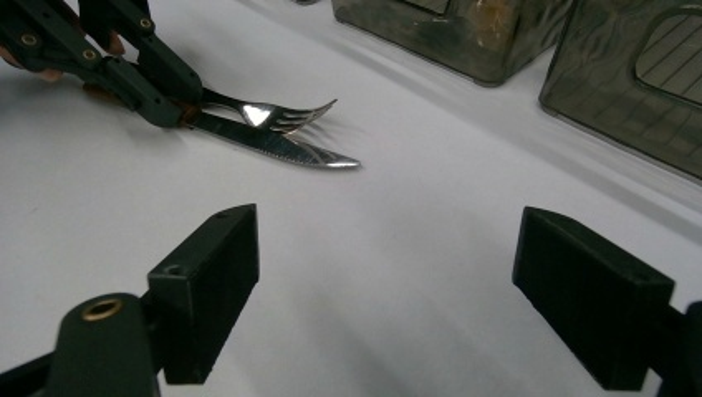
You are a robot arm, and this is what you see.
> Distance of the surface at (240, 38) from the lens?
Around 0.280 m.
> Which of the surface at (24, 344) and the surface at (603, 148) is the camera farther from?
Probably the surface at (603, 148).
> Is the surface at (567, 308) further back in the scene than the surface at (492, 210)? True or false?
false
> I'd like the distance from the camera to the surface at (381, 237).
I'd say 0.152 m.
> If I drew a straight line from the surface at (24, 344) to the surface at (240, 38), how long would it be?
I get 0.234 m.
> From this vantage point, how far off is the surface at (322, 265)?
Somewhere near 0.146 m.
